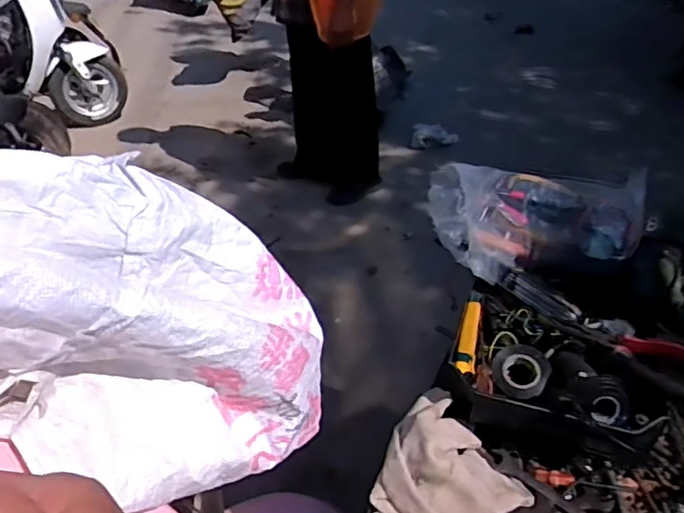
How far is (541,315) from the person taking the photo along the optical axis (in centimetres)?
65.3

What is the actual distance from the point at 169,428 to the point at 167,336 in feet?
0.305

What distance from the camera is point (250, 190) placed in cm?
243.5

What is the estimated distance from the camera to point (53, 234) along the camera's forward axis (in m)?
0.451

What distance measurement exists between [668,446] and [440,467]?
0.853 feet

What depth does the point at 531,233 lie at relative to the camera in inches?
28.75

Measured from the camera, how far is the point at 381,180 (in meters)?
2.383

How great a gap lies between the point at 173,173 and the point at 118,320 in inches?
88.44

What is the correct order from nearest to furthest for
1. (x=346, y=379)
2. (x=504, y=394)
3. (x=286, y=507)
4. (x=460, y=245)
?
(x=504, y=394) → (x=460, y=245) → (x=286, y=507) → (x=346, y=379)

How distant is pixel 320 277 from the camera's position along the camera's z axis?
1.976m

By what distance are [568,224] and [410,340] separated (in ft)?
3.670

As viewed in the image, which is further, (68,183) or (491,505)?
(491,505)

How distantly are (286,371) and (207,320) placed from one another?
100 millimetres

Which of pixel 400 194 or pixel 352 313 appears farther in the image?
pixel 400 194

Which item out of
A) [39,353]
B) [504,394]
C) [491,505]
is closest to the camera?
[39,353]

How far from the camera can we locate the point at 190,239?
51.2 centimetres

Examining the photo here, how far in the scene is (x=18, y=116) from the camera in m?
2.132

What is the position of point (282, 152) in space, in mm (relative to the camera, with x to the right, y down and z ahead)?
(-262, -457, 2613)

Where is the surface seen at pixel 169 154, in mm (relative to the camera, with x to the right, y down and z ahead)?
(-794, -468, 2736)

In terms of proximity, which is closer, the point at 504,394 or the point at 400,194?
the point at 504,394

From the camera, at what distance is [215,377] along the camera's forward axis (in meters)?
0.511

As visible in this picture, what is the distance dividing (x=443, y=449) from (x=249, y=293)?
0.752ft

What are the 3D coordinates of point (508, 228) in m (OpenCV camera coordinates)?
(0.206, -0.035, 0.738)
